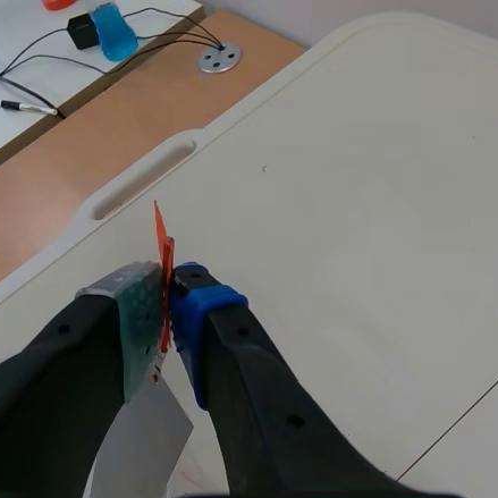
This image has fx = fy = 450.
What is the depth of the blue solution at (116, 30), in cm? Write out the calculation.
Physical size ≈ 5.5 cm
Edges: (100, 38), (127, 25)
Apparent size = √((127 - 100)² + (38 - 25)²) = 30 px
Distance from the camera = focal length × physical size / apparent size = 450 × 5.5 / 30 = 82.5 cm
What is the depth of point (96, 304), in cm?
9.9
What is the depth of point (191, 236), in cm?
31.7
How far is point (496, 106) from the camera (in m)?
0.307
